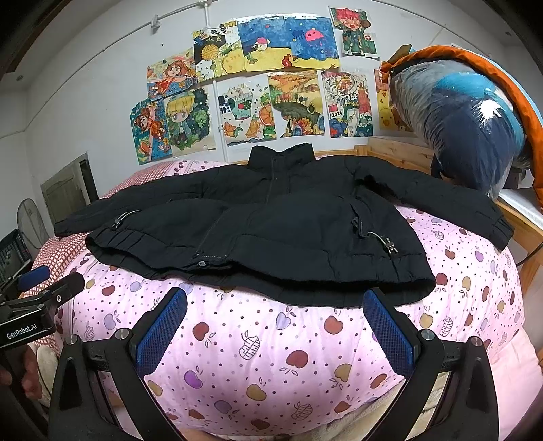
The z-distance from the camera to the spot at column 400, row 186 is 35.8 cm.
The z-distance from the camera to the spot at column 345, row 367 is 15.3 cm.
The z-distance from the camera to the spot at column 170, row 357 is 15.6 cm.
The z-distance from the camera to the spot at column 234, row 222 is 26.6 cm.
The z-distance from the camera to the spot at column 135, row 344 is 5.7 cm.
